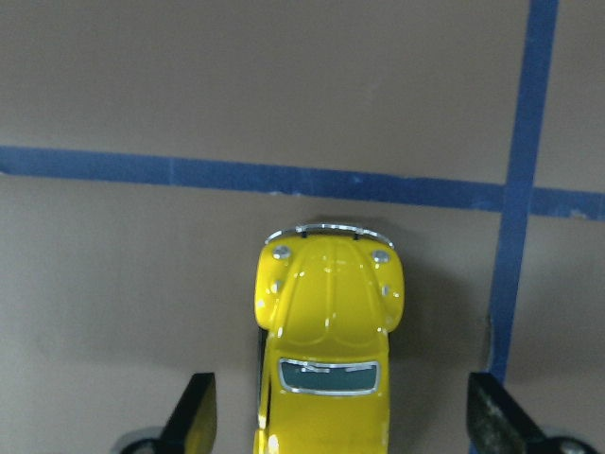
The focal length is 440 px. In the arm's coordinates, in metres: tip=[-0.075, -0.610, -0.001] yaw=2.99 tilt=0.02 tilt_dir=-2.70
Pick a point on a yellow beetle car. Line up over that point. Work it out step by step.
Yellow beetle car: pixel (328, 293)
Going straight down, the gripper lands at: (339, 385)
Gap right in the image ≈ -0.005 m
Gap up in the image ≈ 0.041 m
Image right, in the arm's axes = (cos(yaw), sin(yaw)) = (cos(2.99), sin(2.99)) = (-0.989, 0.151)
Image up, in the arm's axes = (-sin(yaw), cos(yaw)) = (-0.151, -0.989)
Move = gap right * image right + gap up * image up = -0.005 * (-0.989, 0.151) + 0.041 * (-0.151, -0.989) = (-0.001, -0.041) m
Target = tip + move = (-0.075, -0.610) + (-0.001, -0.041) = (-0.076, -0.651) m
Distance to move = sqrt((-0.001)^2 + (-0.041)^2) = 0.041 m
Lined up before the move (within 0.02 m)? 0.041 >= 0.02, so no
